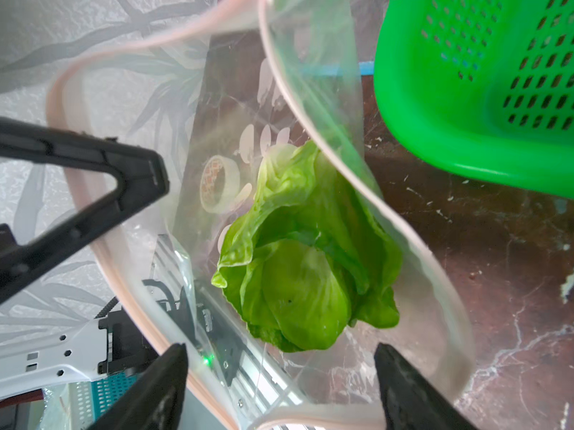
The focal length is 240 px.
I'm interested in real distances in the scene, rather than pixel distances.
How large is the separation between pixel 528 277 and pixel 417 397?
15.1cm

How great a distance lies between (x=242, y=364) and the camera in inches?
13.65

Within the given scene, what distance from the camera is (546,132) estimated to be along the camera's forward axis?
0.523 ft

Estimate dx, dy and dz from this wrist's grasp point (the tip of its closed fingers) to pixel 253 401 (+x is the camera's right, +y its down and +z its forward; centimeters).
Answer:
(-4.3, 18.3, 22.7)

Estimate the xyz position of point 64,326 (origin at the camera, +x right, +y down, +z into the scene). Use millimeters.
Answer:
(-520, 243, 540)

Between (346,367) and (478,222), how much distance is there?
6.60 inches

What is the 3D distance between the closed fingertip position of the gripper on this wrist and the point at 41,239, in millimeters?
89

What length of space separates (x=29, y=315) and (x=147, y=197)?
0.677 metres

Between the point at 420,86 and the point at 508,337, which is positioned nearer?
the point at 420,86

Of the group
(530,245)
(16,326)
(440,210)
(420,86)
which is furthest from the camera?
(16,326)

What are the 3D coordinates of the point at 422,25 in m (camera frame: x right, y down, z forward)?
(0.075, -0.098, 0.138)

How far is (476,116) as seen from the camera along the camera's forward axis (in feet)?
0.579

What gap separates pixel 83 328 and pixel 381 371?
1.180 feet

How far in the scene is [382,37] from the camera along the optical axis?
14.1cm

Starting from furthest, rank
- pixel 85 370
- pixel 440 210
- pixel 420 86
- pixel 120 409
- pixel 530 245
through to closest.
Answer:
pixel 85 370
pixel 440 210
pixel 530 245
pixel 420 86
pixel 120 409

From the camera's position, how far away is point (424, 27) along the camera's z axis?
0.139 m

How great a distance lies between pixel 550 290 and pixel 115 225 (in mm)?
236

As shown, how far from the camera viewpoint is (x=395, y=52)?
13.6 cm

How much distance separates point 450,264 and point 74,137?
23.1 centimetres

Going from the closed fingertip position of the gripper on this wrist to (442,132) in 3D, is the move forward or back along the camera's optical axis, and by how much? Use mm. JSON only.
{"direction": "forward", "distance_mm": 23}

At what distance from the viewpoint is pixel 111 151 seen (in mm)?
78

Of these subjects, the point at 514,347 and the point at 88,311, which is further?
the point at 88,311

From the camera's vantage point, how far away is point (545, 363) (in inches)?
6.01

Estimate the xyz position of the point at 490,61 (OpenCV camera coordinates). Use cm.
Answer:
(14.1, -9.9, 17.5)

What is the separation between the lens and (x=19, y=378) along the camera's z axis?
0.245 meters

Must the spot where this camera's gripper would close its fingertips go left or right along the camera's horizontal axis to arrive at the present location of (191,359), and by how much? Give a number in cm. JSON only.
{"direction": "left", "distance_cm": 6.2}
